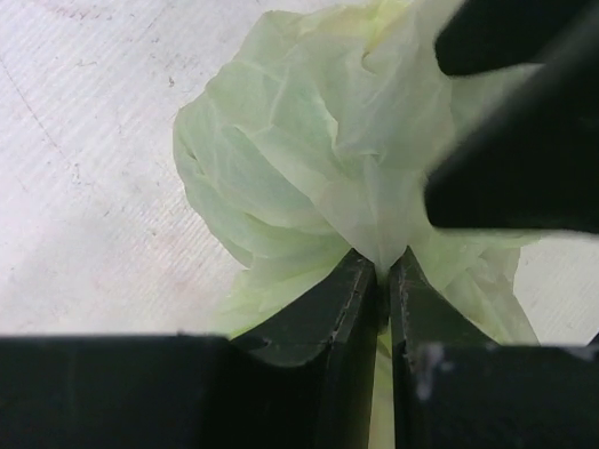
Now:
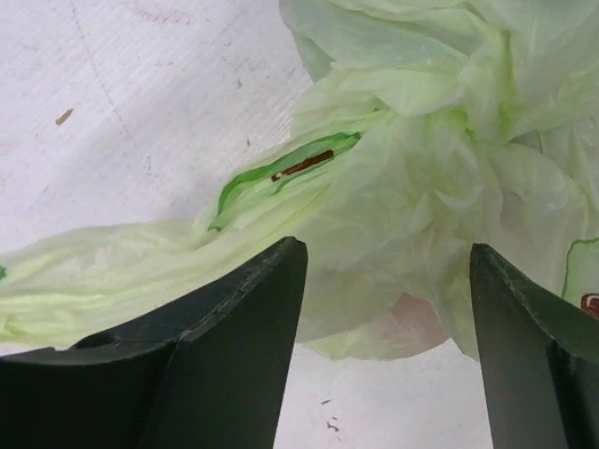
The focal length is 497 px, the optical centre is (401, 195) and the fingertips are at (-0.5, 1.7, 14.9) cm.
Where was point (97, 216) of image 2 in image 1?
[23, 231]
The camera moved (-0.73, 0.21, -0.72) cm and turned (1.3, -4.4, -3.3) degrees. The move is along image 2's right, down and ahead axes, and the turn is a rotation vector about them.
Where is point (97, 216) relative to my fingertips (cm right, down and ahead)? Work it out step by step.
In image 1: (23, 231)
Lens distortion: too large to triangulate
Estimated depth ~ 28.4 cm
Right of the camera ~ -17.6 cm
Down from the camera ~ 1.2 cm
From the fingertips = (right, down, depth) - fingertips = (-17.6, 1.2, 28.4) - (-0.5, 1.7, 14.9) = (-17.1, -0.5, 13.5) cm
Is that point where the fingertips would close? no
